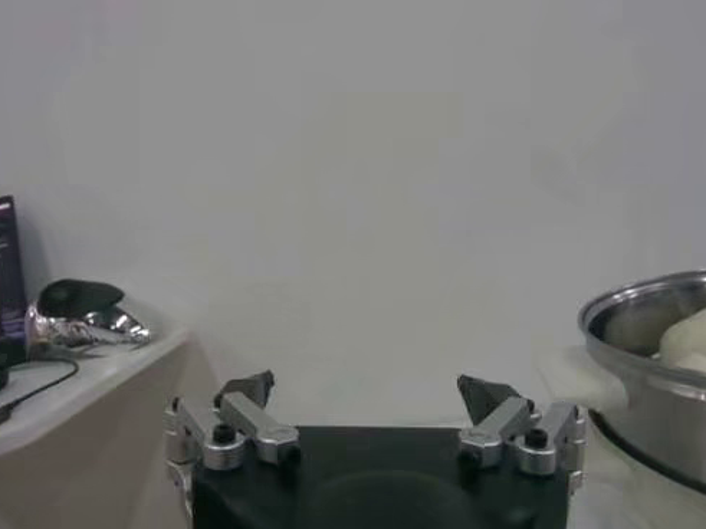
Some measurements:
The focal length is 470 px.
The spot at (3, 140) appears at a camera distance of 79 cm.
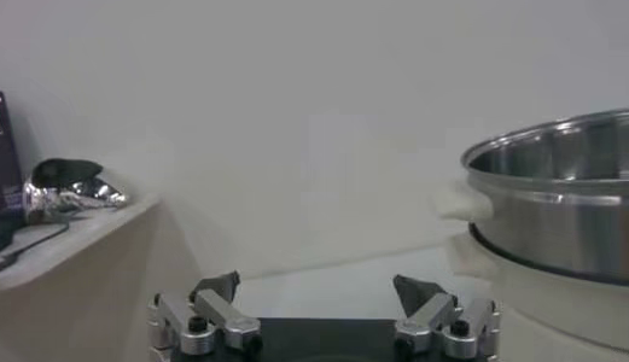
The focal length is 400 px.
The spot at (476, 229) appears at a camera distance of 38 cm.
